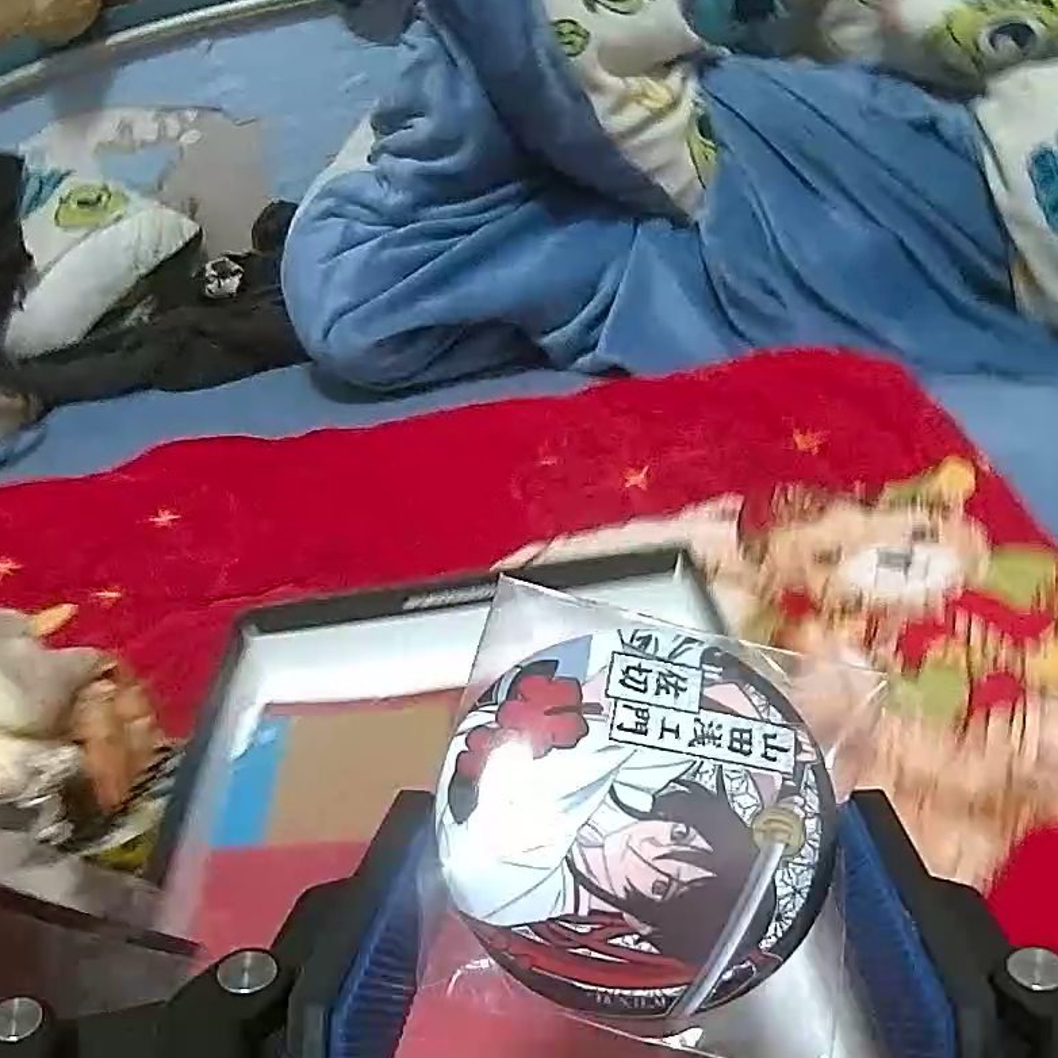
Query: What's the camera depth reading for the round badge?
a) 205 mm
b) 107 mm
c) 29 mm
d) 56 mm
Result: b
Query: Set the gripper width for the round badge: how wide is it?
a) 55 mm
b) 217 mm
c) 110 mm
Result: a
